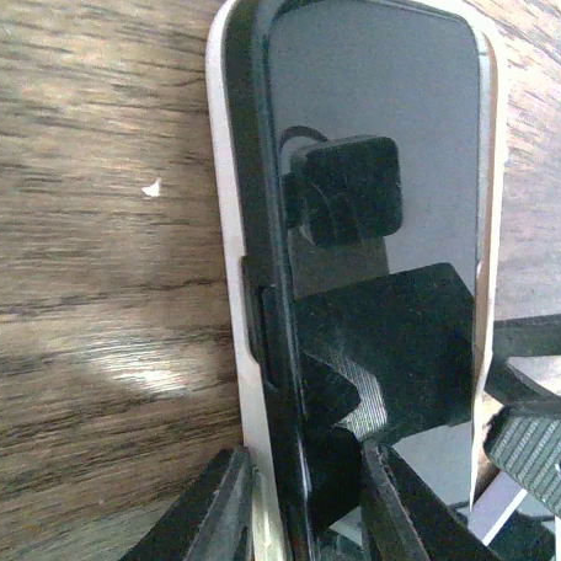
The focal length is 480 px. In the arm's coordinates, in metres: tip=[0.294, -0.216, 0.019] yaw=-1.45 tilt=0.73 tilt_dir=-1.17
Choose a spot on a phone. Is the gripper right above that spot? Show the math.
Phone: pixel (359, 119)
Spot straight below the gripper: (305, 475)
Error right in the image ≈ 0.010 m
Error up in the image ≈ 0.067 m
Image right, in the arm's axes = (cos(yaw), sin(yaw)) = (cos(-1.45), sin(-1.45)) = (0.121, -0.993)
Image up, in the arm's axes = (-sin(yaw), cos(yaw)) = (0.993, 0.121)
Move = error right * image right + error up * image up = 0.010 * (0.121, -0.993) + 0.067 * (0.993, 0.121) = (0.068, -0.002) m
Goal = tip + move = (0.294, -0.216) + (0.068, -0.002) = (0.362, -0.218) m
Distance to move = sqrt(0.068^2 + (-0.002)^2) = 0.068 m
Lined up (within 0.02 m)? 0.068 >= 0.02, so no
